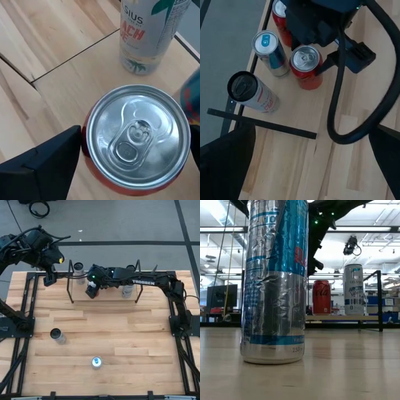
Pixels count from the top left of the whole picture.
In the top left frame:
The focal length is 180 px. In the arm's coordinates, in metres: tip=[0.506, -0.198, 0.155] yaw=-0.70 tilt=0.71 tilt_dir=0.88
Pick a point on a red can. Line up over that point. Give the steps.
Red can: pixel (135, 133)
Spot straight below the gripper: (137, 131)
Error right in the image: about -0.002 m
Error up in the image: about -0.003 m
Image right, in the arm's axes = (cos(yaw), sin(yaw)) = (cos(-0.70), sin(-0.70)) = (0.765, -0.644)
Image up, in the arm's axes = (-sin(yaw), cos(yaw)) = (0.644, 0.765)
Move = error right * image right + error up * image up = -0.002 * (0.765, -0.644) + (-0.003) * (0.644, 0.765) = (-0.003, -0.001) m
Target = tip + move = (0.506, -0.198) + (-0.003, -0.001) = (0.503, -0.199) m
Distance to move = sqrt((-0.003)^2 + (-0.001)^2) = 0.003 m
Already lined up (within 0.02 m)? 0.003 < 0.02, so yes
